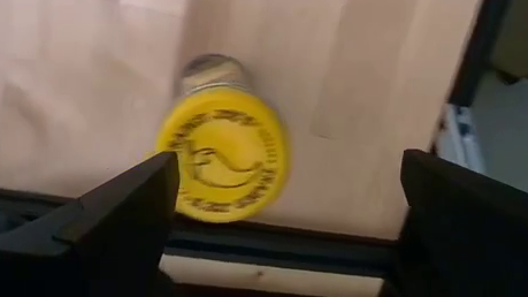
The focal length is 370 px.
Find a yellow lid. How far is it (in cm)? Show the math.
Pixel: (222, 132)
Edge pixels: (205, 90), (245, 216)
Apparent size = √((245 − 205)² + (216 − 90)²) = 132 px
Real size ≈ 4.7 cm
Depth = focal length × real size / apparent size = 370 × 4.7 / 132 = 13.2 cm
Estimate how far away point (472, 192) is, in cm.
7.5
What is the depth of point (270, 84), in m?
0.24
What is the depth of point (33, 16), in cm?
20.7
